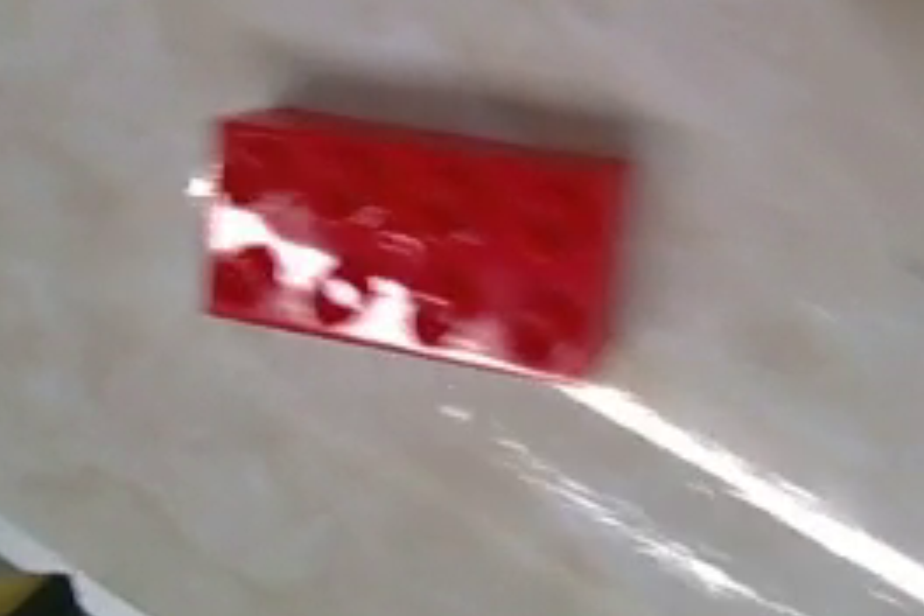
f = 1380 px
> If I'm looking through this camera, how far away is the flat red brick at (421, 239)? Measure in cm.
20.5cm
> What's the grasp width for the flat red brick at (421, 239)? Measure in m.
0.033m
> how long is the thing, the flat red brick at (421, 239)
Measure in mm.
65mm
